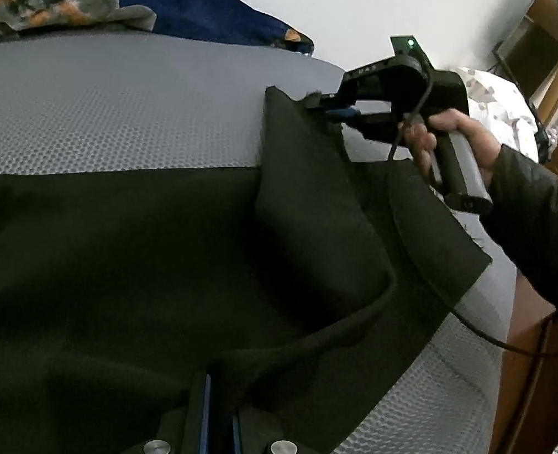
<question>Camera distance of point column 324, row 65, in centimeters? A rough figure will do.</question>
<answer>roughly 71 centimeters</answer>
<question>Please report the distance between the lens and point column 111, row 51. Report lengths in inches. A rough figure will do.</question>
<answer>roughly 14 inches</answer>
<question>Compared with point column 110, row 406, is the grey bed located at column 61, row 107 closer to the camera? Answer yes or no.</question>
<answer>no</answer>
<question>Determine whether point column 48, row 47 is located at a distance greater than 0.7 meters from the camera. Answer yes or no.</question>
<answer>no</answer>
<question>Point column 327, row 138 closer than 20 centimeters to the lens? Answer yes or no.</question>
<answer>no</answer>
